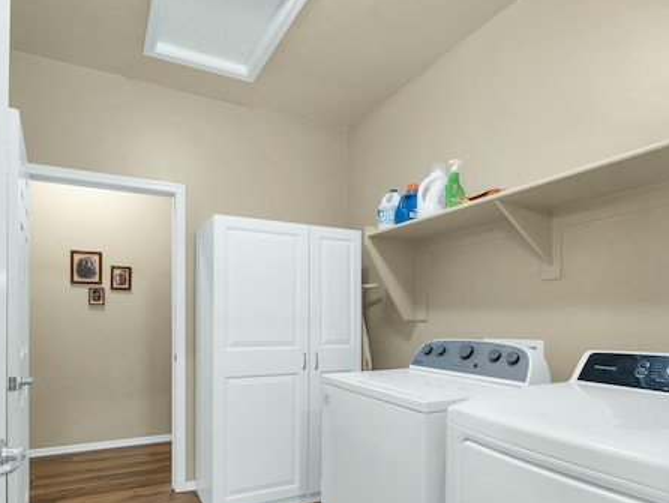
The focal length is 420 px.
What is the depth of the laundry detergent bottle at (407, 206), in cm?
226.0
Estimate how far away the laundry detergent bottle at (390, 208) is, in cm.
235.4
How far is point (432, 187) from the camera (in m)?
2.096
